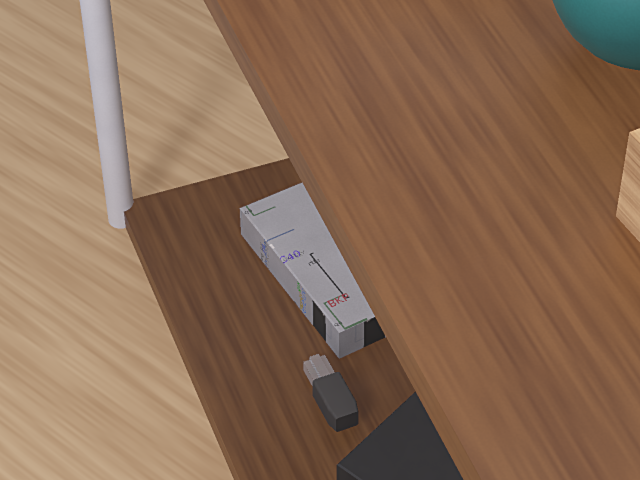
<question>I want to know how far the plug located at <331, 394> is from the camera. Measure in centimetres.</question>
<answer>~85.9 cm</answer>
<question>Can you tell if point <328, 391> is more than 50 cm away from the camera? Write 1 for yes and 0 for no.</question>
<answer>1</answer>
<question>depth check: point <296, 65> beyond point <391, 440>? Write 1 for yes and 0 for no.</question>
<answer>0</answer>
